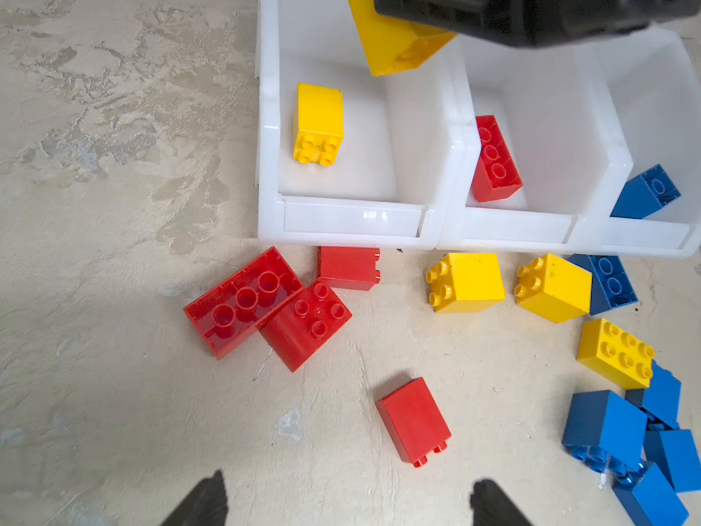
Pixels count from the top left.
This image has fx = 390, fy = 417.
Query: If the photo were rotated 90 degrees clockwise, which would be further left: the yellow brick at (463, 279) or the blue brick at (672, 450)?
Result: the blue brick
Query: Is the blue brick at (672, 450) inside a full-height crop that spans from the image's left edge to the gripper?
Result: no
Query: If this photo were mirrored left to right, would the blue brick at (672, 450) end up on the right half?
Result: no
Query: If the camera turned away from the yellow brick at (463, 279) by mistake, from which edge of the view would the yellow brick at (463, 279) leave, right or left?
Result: right
